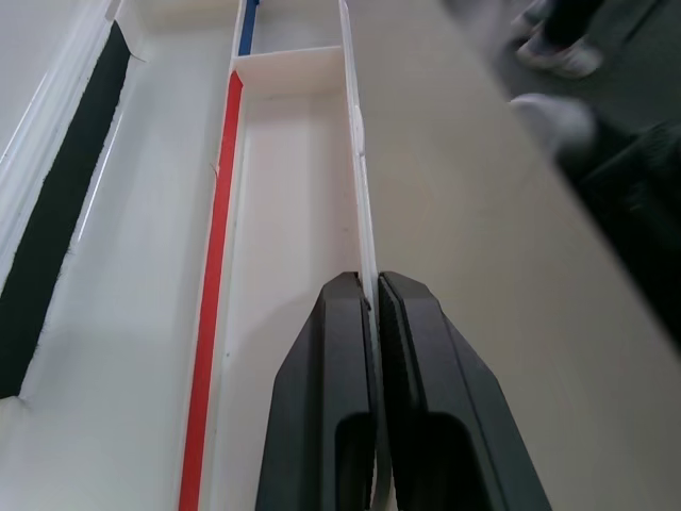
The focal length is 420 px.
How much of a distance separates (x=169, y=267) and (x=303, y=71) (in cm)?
8.2

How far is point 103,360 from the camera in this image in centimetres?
11.0

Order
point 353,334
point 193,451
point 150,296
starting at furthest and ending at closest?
point 150,296
point 193,451
point 353,334

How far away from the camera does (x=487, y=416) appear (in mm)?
61

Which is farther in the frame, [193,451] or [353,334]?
[193,451]

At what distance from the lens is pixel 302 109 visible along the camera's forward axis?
0.149 meters

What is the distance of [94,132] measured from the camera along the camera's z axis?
5.53 inches

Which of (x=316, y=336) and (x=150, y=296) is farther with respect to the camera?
(x=150, y=296)

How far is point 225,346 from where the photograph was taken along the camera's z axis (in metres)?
0.107

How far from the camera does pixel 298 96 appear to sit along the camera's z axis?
15.3cm

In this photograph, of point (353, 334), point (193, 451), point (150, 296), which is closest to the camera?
point (353, 334)

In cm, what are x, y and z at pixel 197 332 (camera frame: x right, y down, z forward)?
(-3.6, 1.9, 10.5)

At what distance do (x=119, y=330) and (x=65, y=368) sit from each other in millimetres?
16

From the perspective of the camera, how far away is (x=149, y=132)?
0.490ft

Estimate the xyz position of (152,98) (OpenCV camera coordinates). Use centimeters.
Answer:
(-7.1, -6.1, 15.9)

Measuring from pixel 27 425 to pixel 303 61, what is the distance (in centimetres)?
13.4

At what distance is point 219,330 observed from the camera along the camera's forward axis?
0.356 ft

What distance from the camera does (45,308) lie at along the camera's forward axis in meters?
0.116

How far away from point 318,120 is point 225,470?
11.0 cm

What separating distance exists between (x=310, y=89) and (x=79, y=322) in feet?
0.347

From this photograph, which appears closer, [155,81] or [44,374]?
[44,374]

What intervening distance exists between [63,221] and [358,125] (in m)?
0.092

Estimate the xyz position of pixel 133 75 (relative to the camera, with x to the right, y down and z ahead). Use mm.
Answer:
(-83, -74, 168)
